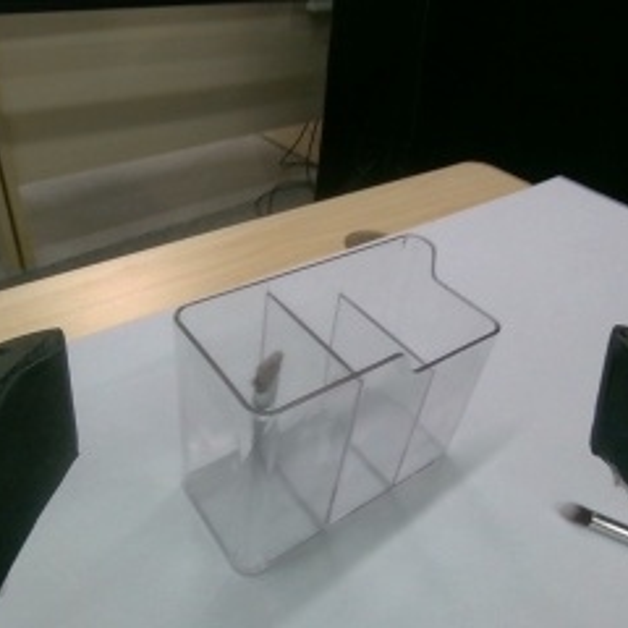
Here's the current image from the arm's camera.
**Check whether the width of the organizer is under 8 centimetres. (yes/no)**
No.

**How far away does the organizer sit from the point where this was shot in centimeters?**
Approximately 20.6 centimetres.

